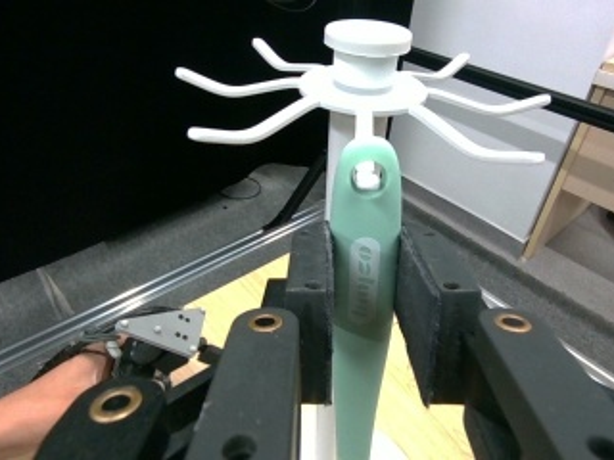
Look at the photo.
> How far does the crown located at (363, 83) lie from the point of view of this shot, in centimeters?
12
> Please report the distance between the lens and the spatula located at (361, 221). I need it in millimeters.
96
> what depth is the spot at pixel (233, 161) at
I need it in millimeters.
1703
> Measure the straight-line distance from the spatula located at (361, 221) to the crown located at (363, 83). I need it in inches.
2
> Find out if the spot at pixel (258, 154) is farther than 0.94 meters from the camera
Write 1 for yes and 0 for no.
1
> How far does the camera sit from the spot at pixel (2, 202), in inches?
49
